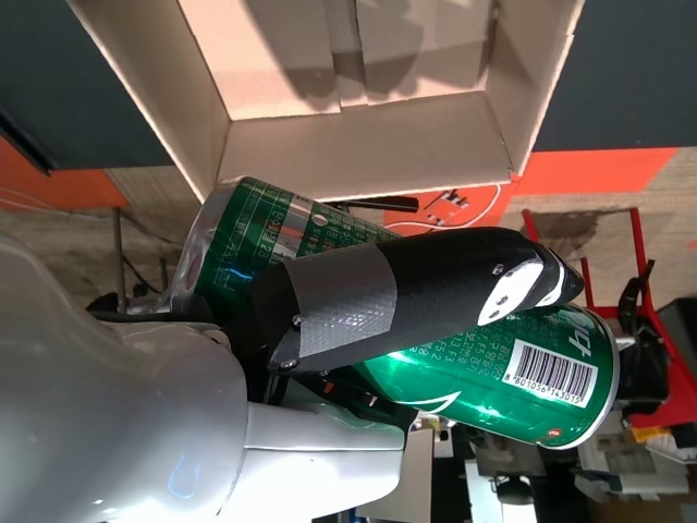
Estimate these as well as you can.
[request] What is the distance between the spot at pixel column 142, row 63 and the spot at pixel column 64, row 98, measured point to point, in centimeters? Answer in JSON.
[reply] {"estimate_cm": 16.0}
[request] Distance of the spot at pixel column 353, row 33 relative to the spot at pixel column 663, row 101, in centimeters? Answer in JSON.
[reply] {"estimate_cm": 27.8}
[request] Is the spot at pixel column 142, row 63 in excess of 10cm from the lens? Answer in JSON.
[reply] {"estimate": true}
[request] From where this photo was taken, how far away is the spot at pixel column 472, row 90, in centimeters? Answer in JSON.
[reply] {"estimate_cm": 34.0}
